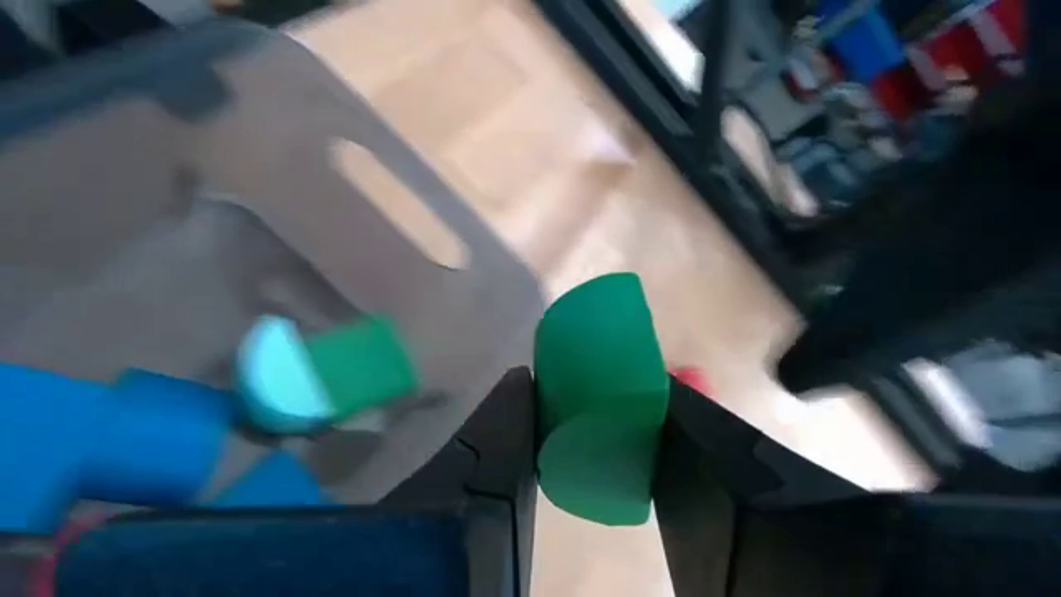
[request] What would the green block at (599, 398) measure tip to tip? [inches]
[reply] 1.8 in
[request] I'd like to know the width of the green block at (599, 398). [inches]
[reply] 0.8 in
